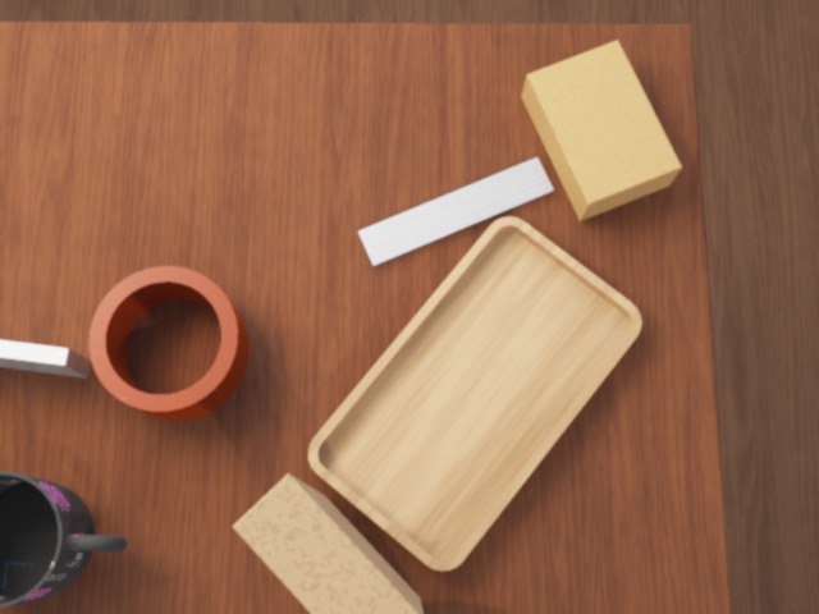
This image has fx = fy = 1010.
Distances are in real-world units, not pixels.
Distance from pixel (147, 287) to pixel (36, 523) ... 0.176 metres
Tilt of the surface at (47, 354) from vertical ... 90°
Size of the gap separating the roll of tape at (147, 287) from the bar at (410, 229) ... 0.100 metres
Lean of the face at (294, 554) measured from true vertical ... 90°
